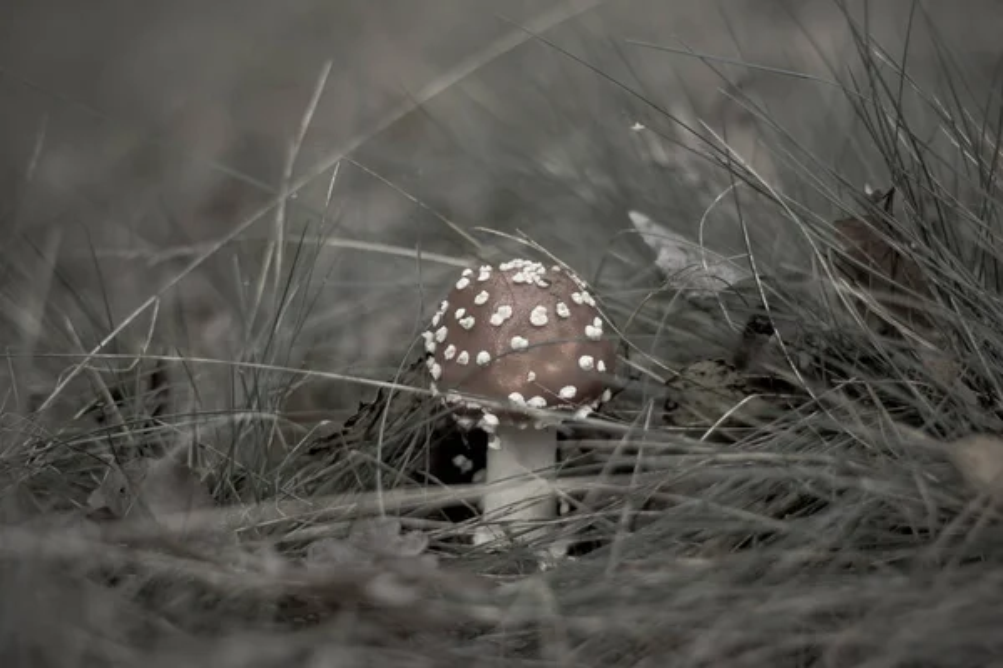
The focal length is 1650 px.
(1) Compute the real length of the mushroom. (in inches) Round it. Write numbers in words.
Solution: three inches
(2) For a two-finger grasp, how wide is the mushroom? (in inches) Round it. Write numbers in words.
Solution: two inches
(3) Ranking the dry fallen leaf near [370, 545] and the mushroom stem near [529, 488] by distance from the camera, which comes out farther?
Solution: the mushroom stem
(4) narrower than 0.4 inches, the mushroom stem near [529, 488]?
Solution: no
